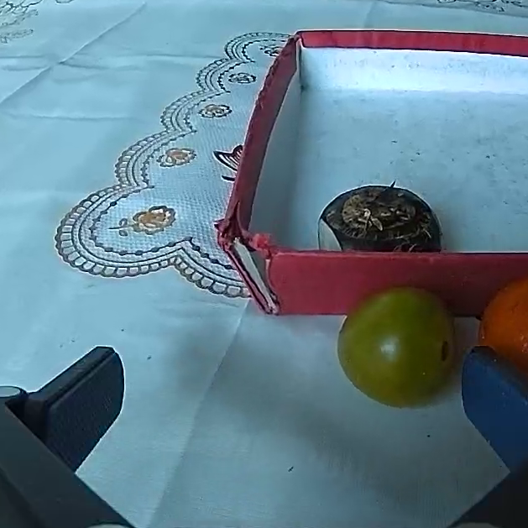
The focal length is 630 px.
Q: Down or up: in the picture, where is the red-walled tray near (340, 76) compared with the green tomato near (395, 345)?
A: up
Q: Is the width of the green tomato near (395, 345) under 5.5 cm? (Y/N)
A: Y
Q: If the green tomato near (395, 345) stays put, does the red-walled tray near (340, 76) need a nudge closer to the camera or farther from the camera to meet it?
A: closer
